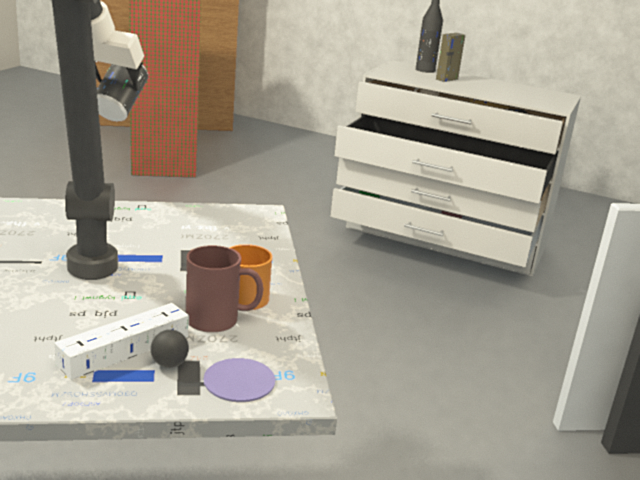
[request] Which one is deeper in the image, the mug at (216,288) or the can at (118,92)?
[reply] Of the two, the can at (118,92) and the mug at (216,288), the farther is the can.
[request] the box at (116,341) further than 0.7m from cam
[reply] Yes
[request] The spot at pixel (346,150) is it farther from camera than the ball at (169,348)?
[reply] Yes
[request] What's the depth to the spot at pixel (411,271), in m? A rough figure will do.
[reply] The spot at pixel (411,271) has a depth from the camera of 2.8m.
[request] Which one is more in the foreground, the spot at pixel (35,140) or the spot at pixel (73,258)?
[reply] Out of the spot at pixel (35,140) and the spot at pixel (73,258), closest to the camera is the spot at pixel (73,258).
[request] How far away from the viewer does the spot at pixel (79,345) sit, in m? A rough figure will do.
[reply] In camera coordinates, the spot at pixel (79,345) has a depth of 1.1m.
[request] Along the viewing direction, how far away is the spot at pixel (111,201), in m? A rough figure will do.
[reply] Along the camera's viewing axis, the spot at pixel (111,201) is 1.3m out.
